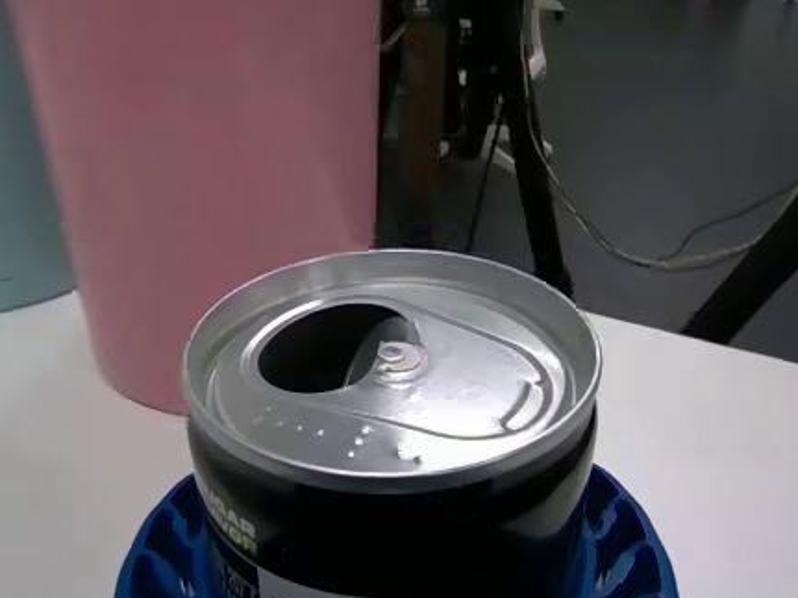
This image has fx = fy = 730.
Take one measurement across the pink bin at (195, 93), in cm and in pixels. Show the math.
Actual span ≈ 13.7 cm
Edges: (47, 148), (375, 136)
Span in the image = sqrt((375 - 47)^2 + (148 - 136)^2) = 328 px
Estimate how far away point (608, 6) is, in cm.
536.0
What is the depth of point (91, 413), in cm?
34.0
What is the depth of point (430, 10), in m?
0.725
